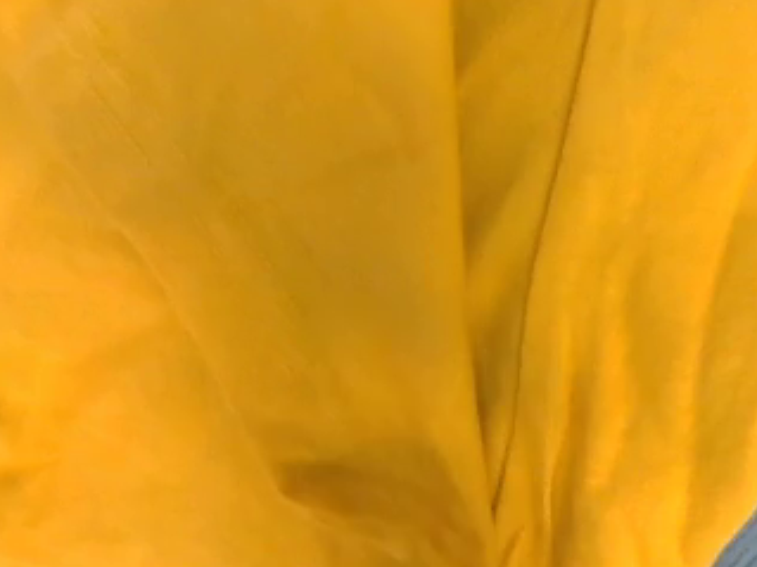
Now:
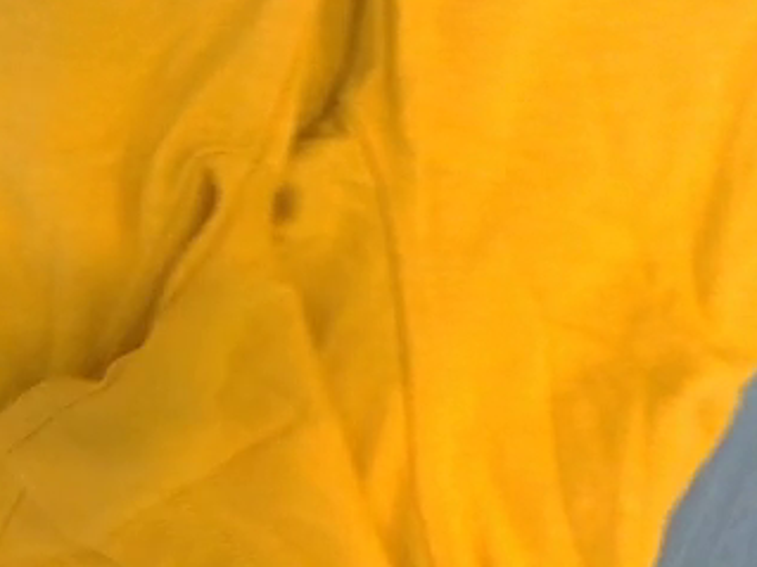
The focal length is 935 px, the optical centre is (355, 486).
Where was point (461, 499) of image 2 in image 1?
[580, 312]
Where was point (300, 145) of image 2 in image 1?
out of view
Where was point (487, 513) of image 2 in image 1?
[605, 340]
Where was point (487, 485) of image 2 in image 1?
[618, 305]
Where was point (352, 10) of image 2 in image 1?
out of view
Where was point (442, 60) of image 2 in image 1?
out of view
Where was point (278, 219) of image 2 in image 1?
out of view
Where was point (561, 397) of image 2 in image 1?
[751, 219]
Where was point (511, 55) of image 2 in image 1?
out of view
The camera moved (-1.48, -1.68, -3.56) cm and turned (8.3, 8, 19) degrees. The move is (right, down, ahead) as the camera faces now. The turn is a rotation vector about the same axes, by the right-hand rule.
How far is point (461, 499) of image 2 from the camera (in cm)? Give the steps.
Same point in image 1: (580, 312)
Lens distortion: small
Without the rotation = (580, 312) rotated by (-8.3, -8, -19) degrees = (401, 409)
Shift in y = 409 - 499 = -90 px
Pixels from centre = 409 - 486 = -77 px
Depth = (focal length · move down - pixels from centre · move ahead) / shift = (935 · (-1.68) - (-77) · (-3.56)) / (-90) = (-1570.8 - 274.12) / (-90) = -1844.92 / (-90) = 20.5 cm
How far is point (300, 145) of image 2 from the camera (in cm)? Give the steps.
Same point in image 1: out of view, so can't triangulate
Estimated depth ≈ 17.0 cm
